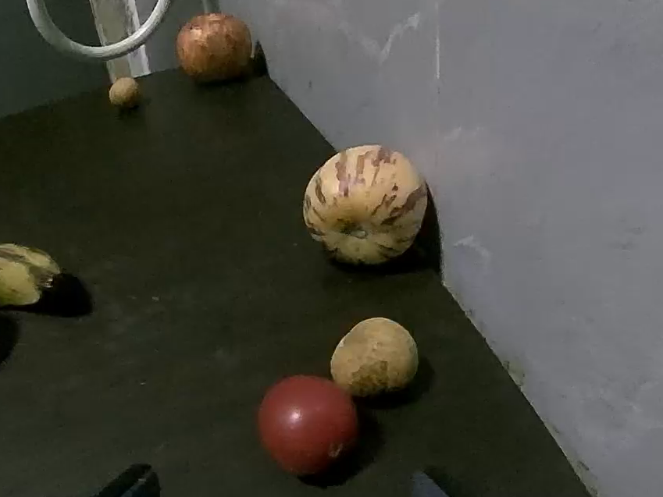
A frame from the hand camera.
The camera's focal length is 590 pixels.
distance from camera to the tan fruit @ (373, 357)?
Options: 39.4 centimetres | 19.2 centimetres
19.2 centimetres
distance from camera to the small nut-like fruit @ (123, 92)?
Options: 43.8 centimetres | 27.7 centimetres
43.8 centimetres
distance from camera to the apple?
Options: 22.5 centimetres | 43.5 centimetres
43.5 centimetres
Determine whether the tan fruit @ (373, 357) is narrower than 8 centimetres.
Options: Yes | No
Yes
